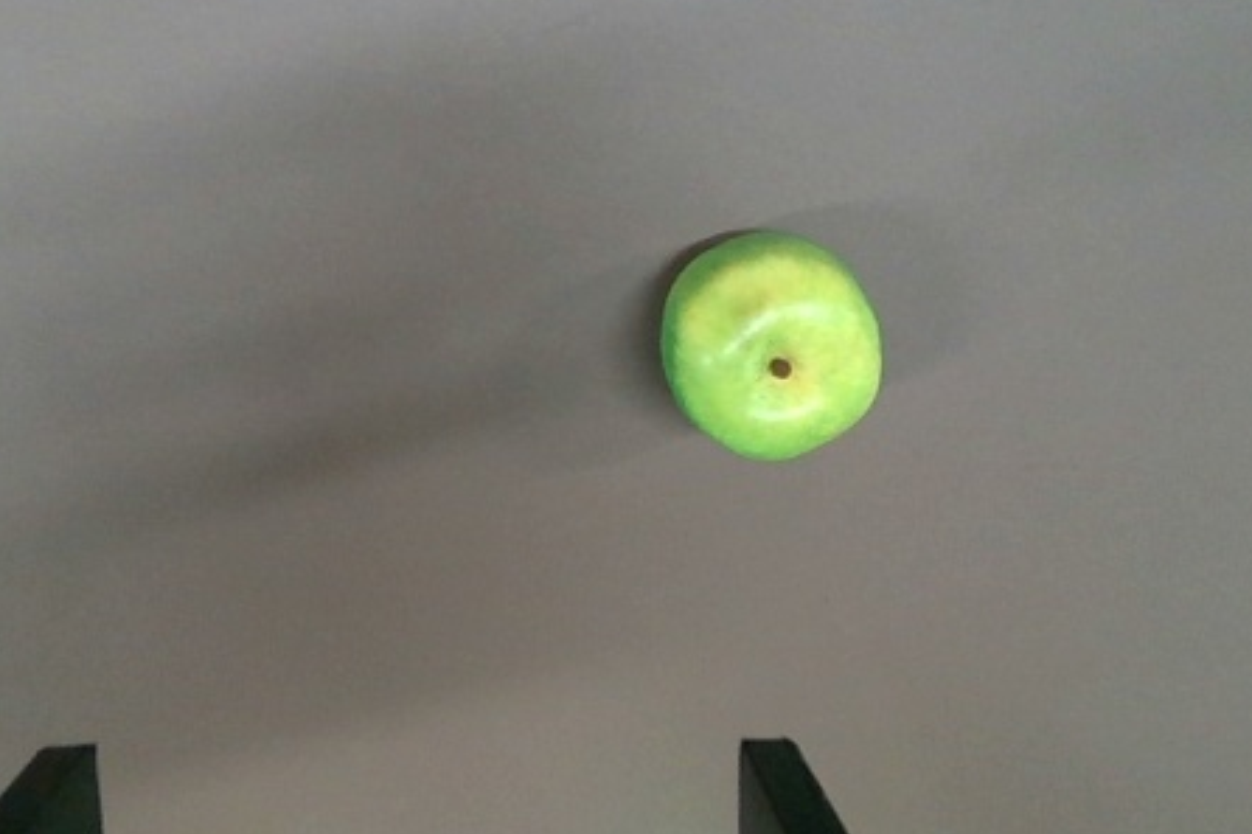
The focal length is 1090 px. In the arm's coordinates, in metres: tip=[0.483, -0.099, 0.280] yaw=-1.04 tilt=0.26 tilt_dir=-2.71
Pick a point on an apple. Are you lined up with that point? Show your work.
Apple: pixel (770, 327)
Going straight down, the gripper lands at: (473, 250)
Offset right in the picture ≈ 0.104 m
Offset up in the picture ≈ -0.012 m
Picture right, in the arm's axes = (cos(yaw), sin(yaw)) = (cos(-1.04), sin(-1.04)) = (0.506, -0.862)
Picture up, in the arm's axes = (-sin(yaw), cos(yaw)) = (0.862, 0.506)
Move = offset right × picture right + offset up × picture up = 0.104 × (0.506, -0.862) + (-0.012) × (0.862, 0.506) = (0.042, -0.096) m
Goal = tip + move = (0.483, -0.099) + (0.042, -0.096) = (0.525, -0.195) m
Distance to move = √(0.042² + (-0.096)²) = 0.105 m
Lined up (within 0.02 m)? 0.105 ≥ 0.02, so no
